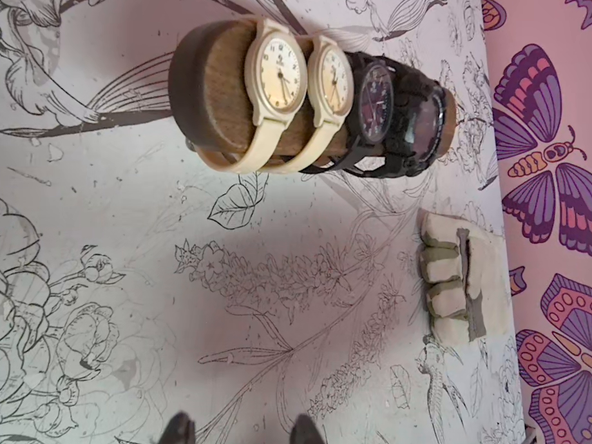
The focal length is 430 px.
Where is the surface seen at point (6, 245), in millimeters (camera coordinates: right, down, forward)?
(-121, 9, 169)

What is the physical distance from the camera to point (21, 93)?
0.175 metres

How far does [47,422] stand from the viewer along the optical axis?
0.590 ft

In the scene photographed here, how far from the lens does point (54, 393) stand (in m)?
0.182

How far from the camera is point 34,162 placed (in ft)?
0.585

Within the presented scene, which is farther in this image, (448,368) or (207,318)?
(448,368)

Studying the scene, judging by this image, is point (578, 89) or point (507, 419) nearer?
point (507, 419)

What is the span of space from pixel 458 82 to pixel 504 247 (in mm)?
253

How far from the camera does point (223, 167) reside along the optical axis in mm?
185

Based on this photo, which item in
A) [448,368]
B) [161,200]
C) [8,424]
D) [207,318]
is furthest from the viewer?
[448,368]

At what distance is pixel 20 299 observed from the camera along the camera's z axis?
0.172m

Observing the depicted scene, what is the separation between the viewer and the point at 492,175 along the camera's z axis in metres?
0.697

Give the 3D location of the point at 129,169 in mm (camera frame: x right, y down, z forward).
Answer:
(-87, -26, 215)

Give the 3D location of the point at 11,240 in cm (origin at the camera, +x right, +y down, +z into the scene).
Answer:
(-12.0, 0.7, 17.0)

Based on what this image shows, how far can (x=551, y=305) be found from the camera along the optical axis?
722 millimetres

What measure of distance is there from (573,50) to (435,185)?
36.9 cm

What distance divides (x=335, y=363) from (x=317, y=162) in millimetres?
174

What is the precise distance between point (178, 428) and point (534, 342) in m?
0.771

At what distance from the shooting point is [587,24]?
2.251 feet

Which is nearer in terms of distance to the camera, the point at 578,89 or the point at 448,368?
the point at 448,368

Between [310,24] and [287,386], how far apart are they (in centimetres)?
26.1

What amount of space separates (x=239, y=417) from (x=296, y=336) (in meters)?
0.067

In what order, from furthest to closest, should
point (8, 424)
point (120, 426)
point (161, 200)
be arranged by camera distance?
point (161, 200) → point (120, 426) → point (8, 424)
